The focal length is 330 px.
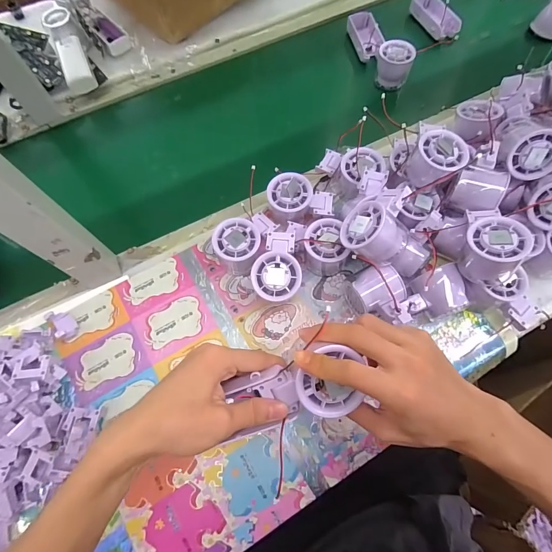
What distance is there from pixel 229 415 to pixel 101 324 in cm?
25.8

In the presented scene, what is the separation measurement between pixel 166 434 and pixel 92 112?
607mm

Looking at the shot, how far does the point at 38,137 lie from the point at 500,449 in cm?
76.6

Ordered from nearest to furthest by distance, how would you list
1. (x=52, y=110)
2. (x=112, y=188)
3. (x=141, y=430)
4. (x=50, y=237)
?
1. (x=141, y=430)
2. (x=50, y=237)
3. (x=52, y=110)
4. (x=112, y=188)

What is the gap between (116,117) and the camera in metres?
0.635

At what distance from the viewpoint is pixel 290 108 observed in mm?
712

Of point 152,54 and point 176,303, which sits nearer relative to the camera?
point 176,303

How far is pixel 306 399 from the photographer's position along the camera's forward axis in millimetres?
262

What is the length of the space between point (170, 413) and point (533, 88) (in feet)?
2.080

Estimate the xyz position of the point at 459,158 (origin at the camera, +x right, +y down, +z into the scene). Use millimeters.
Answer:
(212, -136, 386)

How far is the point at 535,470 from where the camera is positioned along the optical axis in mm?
248

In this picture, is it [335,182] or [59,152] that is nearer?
[335,182]

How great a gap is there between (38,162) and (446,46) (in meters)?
0.791

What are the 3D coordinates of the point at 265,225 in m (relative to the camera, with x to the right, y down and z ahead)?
(-0.014, -0.065, 0.433)

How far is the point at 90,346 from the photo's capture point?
1.352 ft

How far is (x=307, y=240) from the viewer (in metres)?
0.409

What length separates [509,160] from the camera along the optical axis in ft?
1.320

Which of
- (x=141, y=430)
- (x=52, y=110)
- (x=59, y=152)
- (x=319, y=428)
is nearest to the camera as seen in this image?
(x=141, y=430)

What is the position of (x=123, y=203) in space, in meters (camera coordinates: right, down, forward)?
(-0.329, -0.155, 0.718)

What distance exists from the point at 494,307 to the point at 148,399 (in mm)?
406

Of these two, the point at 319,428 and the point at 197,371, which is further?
the point at 319,428

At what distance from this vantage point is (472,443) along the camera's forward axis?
0.251 meters

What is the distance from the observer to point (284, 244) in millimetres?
410
